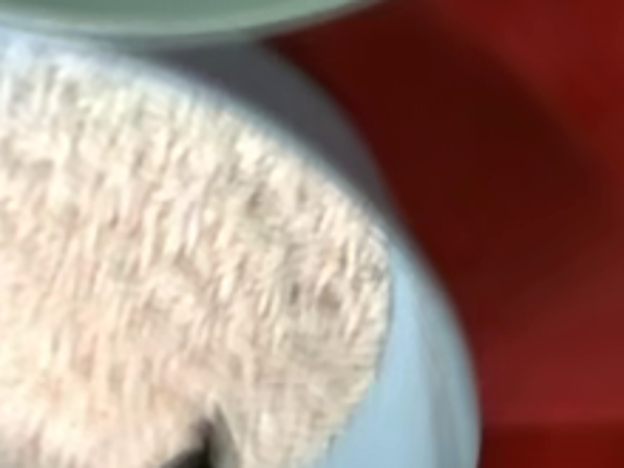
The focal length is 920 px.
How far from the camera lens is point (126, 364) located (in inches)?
6.90

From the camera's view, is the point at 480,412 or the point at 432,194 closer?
the point at 432,194

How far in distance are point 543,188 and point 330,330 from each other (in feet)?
0.149

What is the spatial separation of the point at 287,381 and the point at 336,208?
0.038 metres

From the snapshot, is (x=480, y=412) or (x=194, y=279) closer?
(x=194, y=279)

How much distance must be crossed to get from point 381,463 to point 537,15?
0.085 m

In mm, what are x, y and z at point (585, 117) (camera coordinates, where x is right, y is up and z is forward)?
(46, 19, 149)

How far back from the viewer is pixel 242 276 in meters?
0.164

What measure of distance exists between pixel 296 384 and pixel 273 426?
1.1 centimetres

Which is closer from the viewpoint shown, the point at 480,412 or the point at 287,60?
the point at 287,60

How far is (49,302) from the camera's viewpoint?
0.171 metres

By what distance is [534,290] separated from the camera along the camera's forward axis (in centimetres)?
17.0

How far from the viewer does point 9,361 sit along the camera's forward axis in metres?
0.178

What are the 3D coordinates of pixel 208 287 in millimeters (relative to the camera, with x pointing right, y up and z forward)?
(-17, -9, 165)

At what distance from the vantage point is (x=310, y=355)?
6.75 inches

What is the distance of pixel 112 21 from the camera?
0.097m

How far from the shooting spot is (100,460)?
18.6cm

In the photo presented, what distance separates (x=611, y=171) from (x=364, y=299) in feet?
0.160

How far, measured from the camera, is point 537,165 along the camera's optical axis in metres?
0.155

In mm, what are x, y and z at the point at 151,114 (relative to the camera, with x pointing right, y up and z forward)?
(-24, 19, 150)

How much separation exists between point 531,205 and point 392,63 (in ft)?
0.119
